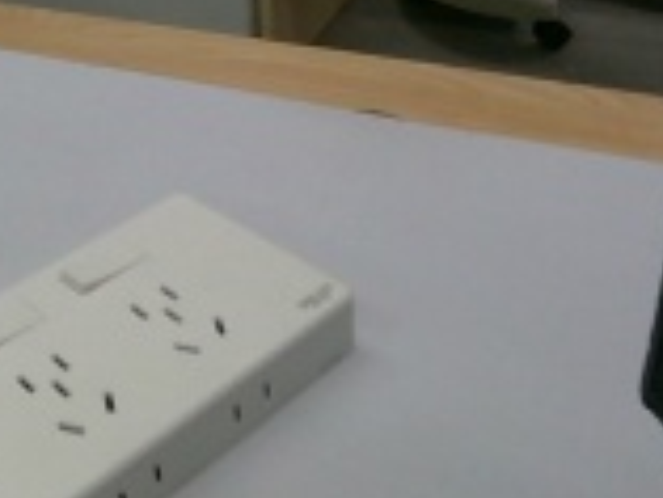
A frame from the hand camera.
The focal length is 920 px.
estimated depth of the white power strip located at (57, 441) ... 24.7 cm.
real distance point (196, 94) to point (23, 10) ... 21.1 cm.
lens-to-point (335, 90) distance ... 50.0 cm.
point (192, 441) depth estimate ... 26.3 cm.
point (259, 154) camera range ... 41.0 cm.
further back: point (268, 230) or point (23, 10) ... Point (23, 10).
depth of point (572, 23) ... 195.6 cm.
